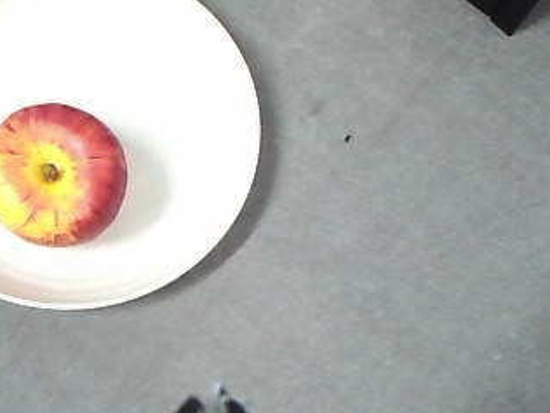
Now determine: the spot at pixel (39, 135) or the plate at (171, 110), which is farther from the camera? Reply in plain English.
That's the plate at (171, 110).
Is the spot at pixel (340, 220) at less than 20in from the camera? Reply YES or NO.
YES.
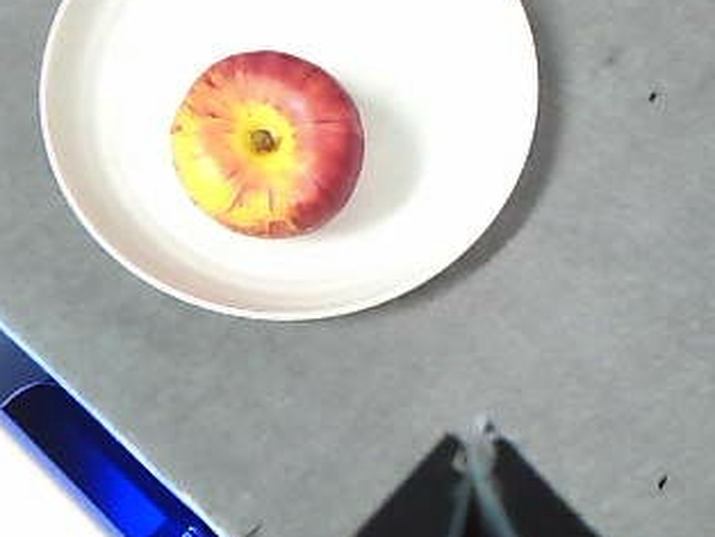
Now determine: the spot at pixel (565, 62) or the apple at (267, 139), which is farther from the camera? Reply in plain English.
That's the spot at pixel (565, 62).
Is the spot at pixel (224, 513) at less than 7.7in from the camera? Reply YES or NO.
NO.
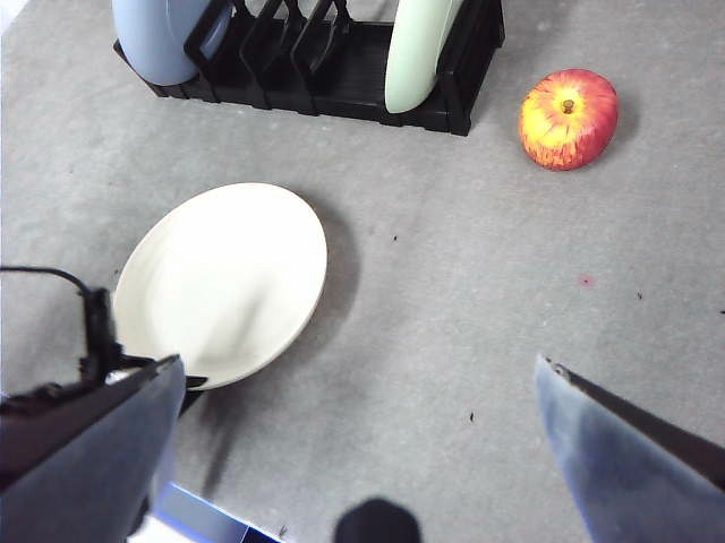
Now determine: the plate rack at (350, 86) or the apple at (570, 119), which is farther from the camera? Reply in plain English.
That's the plate rack.
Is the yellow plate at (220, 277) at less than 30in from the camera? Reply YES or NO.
YES.
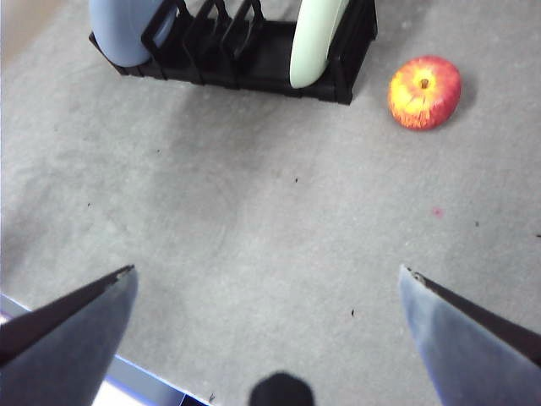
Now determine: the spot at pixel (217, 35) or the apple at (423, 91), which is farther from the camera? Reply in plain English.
That's the spot at pixel (217, 35).
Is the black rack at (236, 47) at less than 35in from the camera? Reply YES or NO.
YES.
